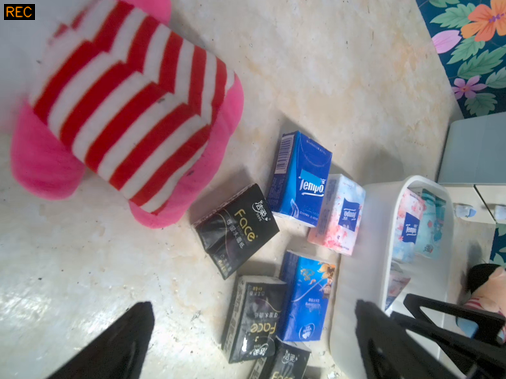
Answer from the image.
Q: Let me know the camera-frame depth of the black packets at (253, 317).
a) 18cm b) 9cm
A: a
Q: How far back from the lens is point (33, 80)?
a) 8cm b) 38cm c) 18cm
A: a
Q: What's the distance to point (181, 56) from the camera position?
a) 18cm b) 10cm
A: b
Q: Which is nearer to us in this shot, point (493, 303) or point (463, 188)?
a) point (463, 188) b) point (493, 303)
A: a
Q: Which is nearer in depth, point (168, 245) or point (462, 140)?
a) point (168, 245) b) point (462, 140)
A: a
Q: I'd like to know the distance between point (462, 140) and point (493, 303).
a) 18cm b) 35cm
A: b
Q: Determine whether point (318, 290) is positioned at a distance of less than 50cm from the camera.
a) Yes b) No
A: a
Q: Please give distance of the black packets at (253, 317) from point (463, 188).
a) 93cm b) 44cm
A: b
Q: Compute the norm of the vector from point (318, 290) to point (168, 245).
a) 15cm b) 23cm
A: a
